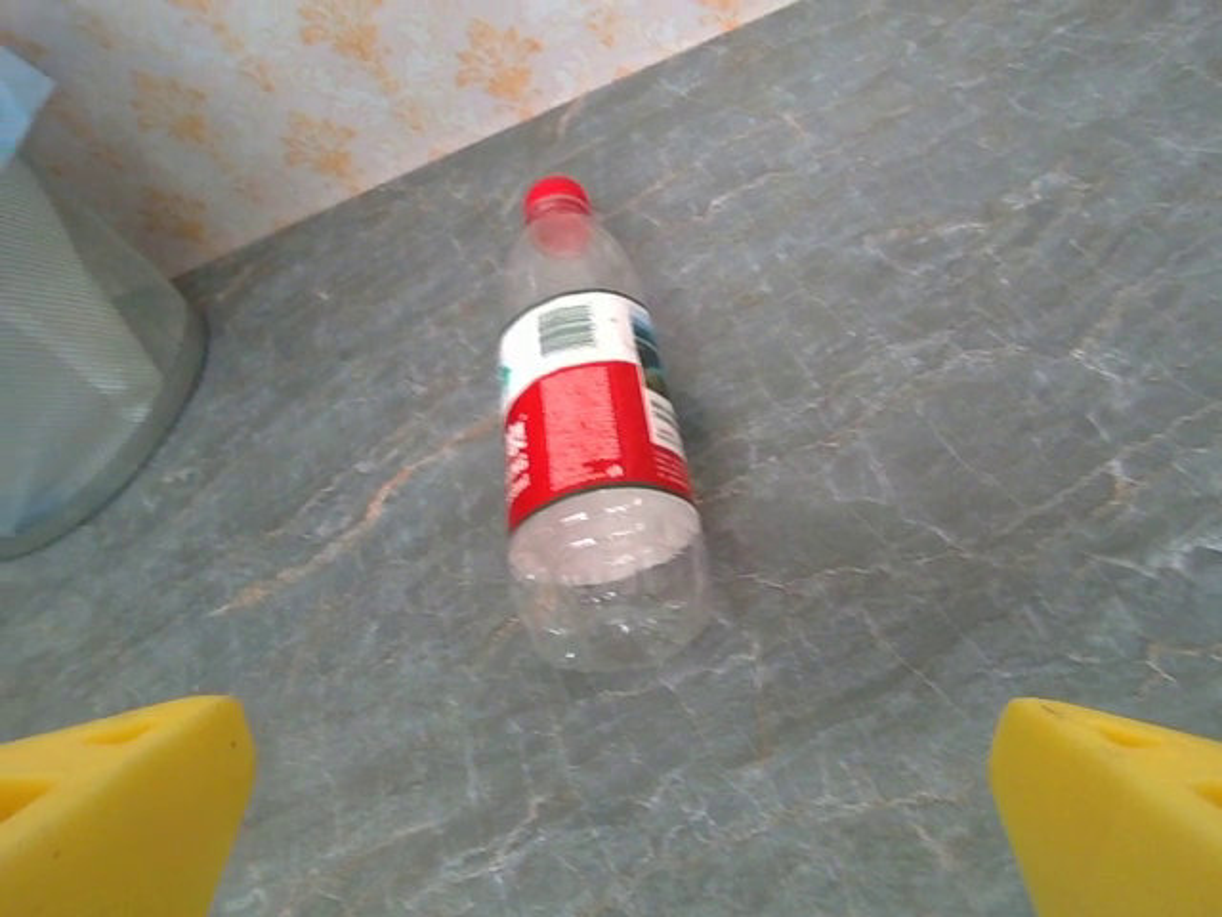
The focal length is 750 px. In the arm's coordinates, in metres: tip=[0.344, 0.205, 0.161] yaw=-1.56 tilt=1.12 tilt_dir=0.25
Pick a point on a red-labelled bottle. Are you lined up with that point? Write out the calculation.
Red-labelled bottle: pixel (608, 564)
Spot straight below the gripper: (851, 862)
Gap right in the image ≈ -0.051 m
Gap up in the image ≈ 0.080 m
Image right, in the arm's axes = (cos(yaw), sin(yaw)) = (cos(-1.56), sin(-1.56)) = (0.011, -1.000)
Image up, in the arm's axes = (-sin(yaw), cos(yaw)) = (1.000, 0.011)
Move = gap right * image right + gap up * image up = -0.051 * (0.011, -1.000) + 0.080 * (1.000, 0.011) = (0.079, 0.052) m
Goal = tip + move = (0.344, 0.205) + (0.079, 0.052) = (0.423, 0.257) m
Distance to move = sqrt(0.079^2 + 0.052^2) = 0.095 m
Lined up (within 0.02 m)? 0.095 >= 0.02, so no
